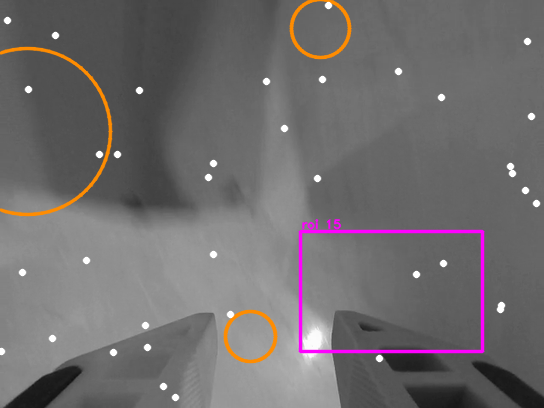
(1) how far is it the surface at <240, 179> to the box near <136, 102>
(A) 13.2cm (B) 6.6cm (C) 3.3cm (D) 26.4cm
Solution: (B)
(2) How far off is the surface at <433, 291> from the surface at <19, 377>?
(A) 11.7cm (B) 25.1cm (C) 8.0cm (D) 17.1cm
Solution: (B)
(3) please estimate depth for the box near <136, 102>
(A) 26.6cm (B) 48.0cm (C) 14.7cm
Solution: (C)
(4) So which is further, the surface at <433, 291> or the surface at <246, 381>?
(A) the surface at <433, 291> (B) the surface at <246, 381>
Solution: (B)
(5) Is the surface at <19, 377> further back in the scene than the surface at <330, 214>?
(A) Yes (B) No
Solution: (A)
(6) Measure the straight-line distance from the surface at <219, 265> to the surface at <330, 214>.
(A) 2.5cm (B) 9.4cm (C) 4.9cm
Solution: (C)
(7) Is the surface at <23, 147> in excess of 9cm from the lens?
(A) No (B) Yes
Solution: (B)
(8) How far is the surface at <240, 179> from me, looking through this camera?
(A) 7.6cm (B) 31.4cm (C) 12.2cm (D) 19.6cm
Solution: (C)
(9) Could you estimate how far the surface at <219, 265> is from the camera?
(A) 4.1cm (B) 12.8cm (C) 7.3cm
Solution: (B)
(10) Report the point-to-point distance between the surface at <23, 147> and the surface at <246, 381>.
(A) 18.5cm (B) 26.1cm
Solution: (A)
